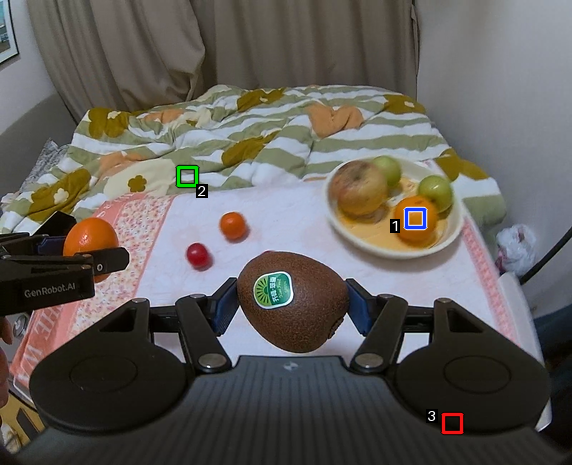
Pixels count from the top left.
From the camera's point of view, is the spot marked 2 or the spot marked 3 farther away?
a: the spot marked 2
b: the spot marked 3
a
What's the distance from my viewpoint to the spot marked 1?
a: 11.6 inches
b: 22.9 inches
a
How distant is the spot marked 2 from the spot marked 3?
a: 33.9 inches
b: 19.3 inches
a
